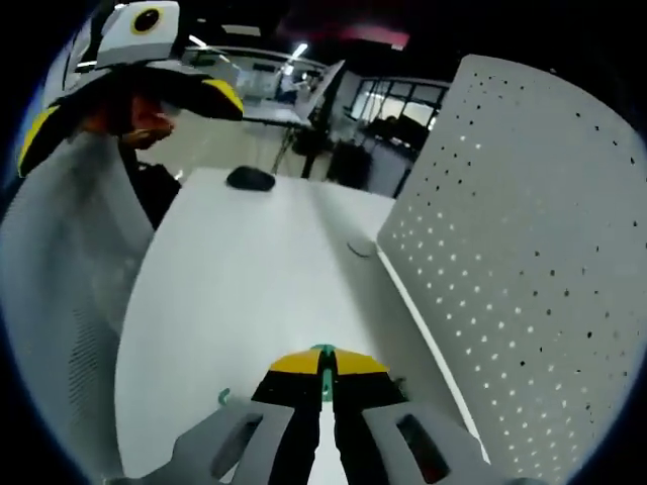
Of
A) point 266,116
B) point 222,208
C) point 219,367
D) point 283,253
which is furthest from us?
point 266,116

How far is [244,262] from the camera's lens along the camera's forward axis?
25.6 cm

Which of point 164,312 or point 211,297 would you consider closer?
point 164,312

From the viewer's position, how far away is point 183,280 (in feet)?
0.661

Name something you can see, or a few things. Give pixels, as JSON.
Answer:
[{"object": "green hook", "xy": [327, 384]}]

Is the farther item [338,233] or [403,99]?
[403,99]

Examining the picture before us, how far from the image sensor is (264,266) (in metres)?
0.262

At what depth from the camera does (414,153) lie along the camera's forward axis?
7.952ft

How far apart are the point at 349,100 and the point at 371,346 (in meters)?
5.539

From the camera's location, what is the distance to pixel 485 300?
18.1 centimetres

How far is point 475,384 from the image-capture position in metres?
0.167

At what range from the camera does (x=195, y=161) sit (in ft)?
6.317

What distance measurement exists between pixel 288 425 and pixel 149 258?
26.3 cm

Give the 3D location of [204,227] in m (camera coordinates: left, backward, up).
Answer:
(0.177, -0.274, 0.033)

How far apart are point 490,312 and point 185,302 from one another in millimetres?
323

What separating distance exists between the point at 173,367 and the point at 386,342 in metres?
0.230

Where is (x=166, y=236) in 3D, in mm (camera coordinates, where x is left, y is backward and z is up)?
(221, -234, 18)

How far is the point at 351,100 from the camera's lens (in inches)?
167.57
